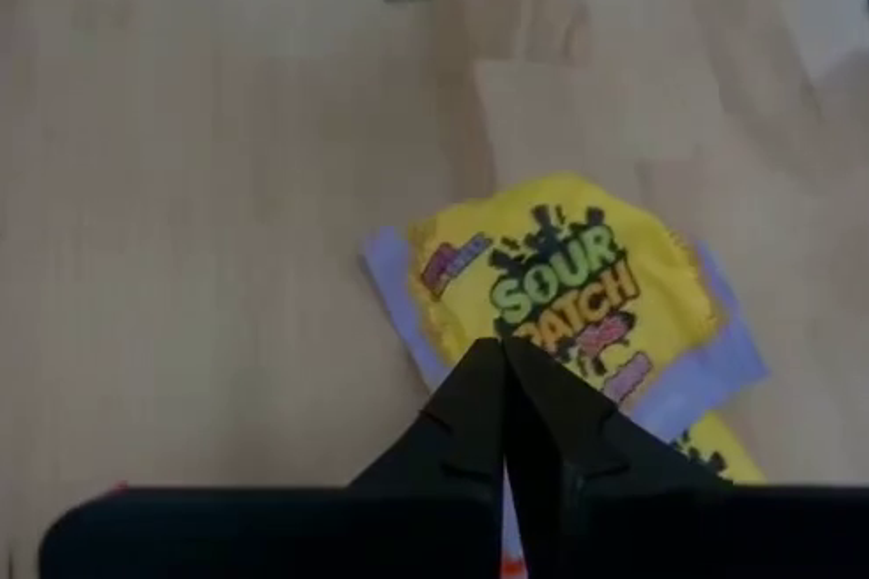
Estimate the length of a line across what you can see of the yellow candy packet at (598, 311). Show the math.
True size ≈ 11.1 cm
Edges: (365, 241), (759, 360)
Size in pixels = √((759 - 365)² + (360 - 241)²) = 412 px
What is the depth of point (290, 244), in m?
0.14
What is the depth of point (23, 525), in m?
0.10
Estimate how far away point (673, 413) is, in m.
0.14
